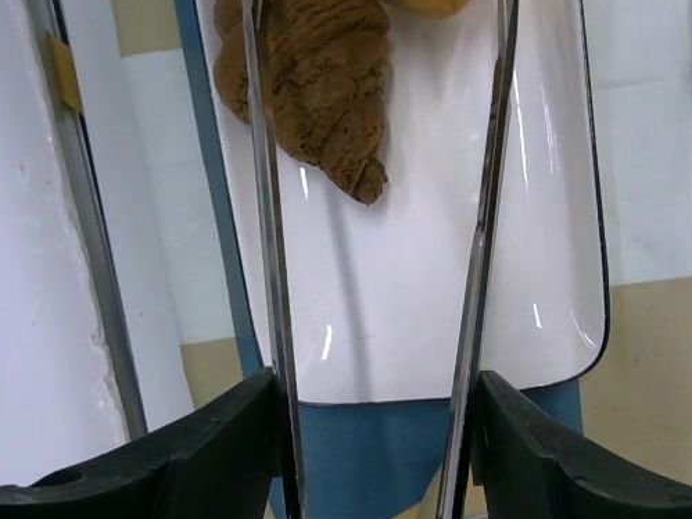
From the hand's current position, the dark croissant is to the left.
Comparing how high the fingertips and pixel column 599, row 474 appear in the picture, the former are higher.
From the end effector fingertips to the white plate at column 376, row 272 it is 4 in.
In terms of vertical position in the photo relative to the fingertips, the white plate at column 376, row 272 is further up.
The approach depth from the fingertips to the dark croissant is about 5 in.
